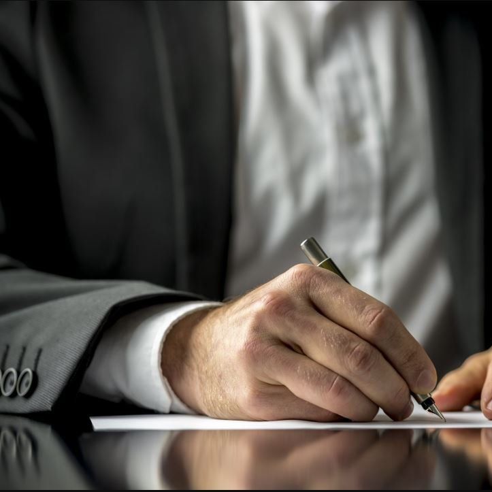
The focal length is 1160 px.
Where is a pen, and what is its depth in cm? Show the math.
Location: (331, 266)
Opposite edges: (307, 239), (444, 421)
Size in pixels = √((444 - 307)² + (421 - 239)²) = 228 px
Real size ≈ 11.1 cm
Depth = focal length × real size / size in pixels = 1160 × 11.1 / 228 = 56.5 cm
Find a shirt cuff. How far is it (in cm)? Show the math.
Location: (139, 358)
Opposite edges: (111, 399), (174, 303)
Size in pixels = √((174 - 111)² + (399 - 303)²) = 115 px
Real size ≈ 6.1 cm
Depth = focal length × real size / size in pixels = 1160 × 6.1 / 115 = 61.5 cm
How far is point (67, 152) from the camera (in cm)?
77.5
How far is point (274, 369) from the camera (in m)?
0.528
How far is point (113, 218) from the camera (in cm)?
77.8
